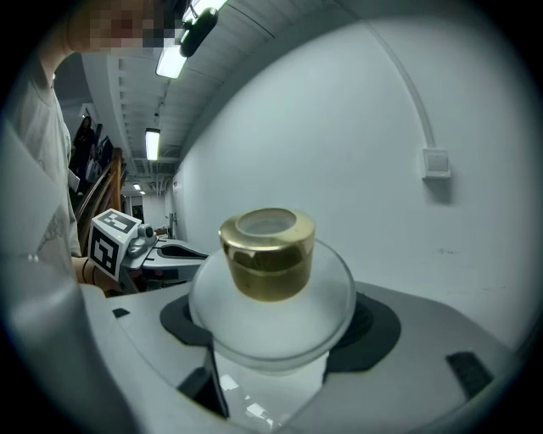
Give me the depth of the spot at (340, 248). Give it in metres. about 0.443 m
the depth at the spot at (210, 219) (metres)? about 1.254 m
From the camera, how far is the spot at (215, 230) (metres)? about 1.191 m
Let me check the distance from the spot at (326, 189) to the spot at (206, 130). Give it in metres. about 1.491 m
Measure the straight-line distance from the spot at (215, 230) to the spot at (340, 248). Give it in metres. about 1.104 m
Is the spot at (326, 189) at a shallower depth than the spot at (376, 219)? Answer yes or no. no
